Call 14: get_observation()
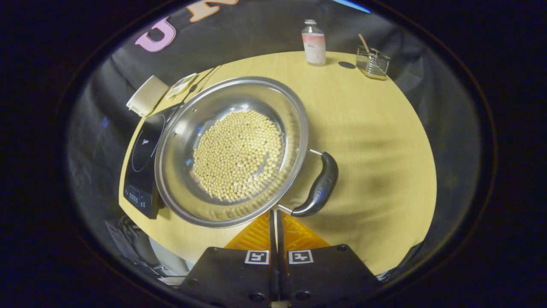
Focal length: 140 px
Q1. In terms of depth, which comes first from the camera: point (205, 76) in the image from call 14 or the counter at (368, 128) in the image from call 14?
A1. the counter at (368, 128) in the image from call 14

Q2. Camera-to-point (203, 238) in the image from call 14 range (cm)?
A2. about 20.7 cm

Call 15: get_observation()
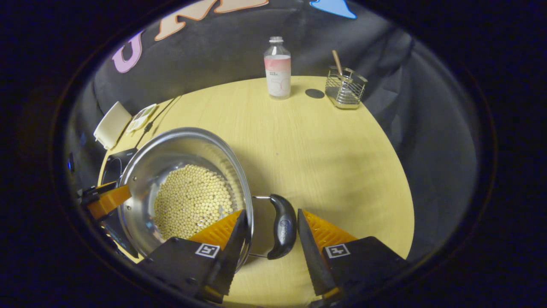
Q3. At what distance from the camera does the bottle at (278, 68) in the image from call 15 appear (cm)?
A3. about 27.5 cm

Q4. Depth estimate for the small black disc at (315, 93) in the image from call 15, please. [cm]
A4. about 38.1 cm

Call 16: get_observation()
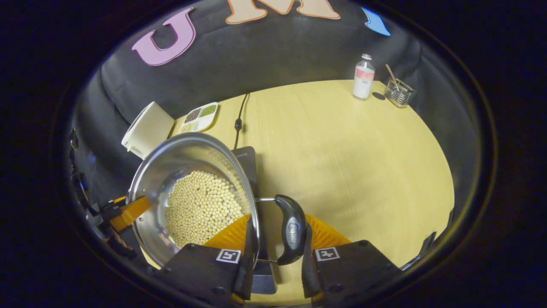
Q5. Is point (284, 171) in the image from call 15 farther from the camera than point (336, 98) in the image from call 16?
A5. no

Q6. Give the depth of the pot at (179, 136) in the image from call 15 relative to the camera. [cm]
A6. about 19.1 cm

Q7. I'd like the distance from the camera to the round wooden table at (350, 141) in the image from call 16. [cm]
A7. about 23.7 cm

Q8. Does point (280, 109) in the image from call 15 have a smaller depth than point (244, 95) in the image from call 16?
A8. yes

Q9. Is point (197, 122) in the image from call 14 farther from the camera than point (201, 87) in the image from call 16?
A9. no

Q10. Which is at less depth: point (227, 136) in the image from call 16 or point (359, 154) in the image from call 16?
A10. point (359, 154) in the image from call 16

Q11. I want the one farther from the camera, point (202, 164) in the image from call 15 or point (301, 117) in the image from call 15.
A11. point (301, 117) in the image from call 15

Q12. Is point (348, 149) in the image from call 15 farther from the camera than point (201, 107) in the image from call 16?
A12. no

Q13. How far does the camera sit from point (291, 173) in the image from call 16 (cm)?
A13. about 22.5 cm

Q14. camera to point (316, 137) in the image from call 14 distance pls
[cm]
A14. about 24.7 cm

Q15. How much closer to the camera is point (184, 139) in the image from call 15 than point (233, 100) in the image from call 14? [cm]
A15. 7.5 cm

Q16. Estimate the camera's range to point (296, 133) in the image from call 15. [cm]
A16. about 28.9 cm

